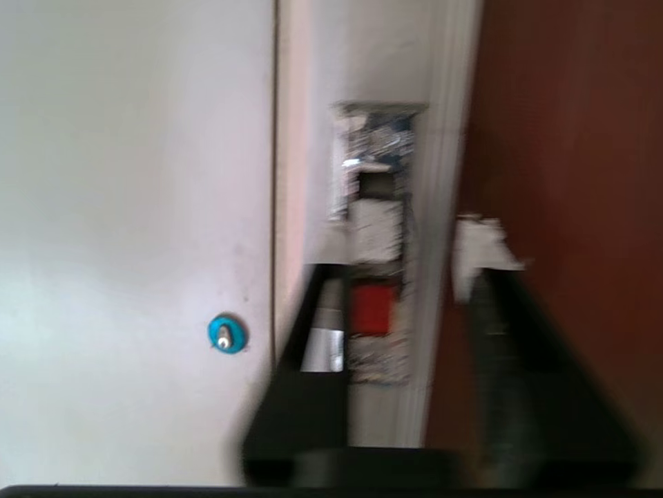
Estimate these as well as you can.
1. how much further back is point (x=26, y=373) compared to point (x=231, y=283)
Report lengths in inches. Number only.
4.2
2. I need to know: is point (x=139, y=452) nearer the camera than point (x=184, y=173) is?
no
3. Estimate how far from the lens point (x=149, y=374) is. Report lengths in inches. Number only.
22.4
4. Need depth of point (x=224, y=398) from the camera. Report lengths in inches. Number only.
21.8
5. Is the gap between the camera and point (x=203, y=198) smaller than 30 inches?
yes
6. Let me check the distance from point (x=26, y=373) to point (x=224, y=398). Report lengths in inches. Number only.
10.9
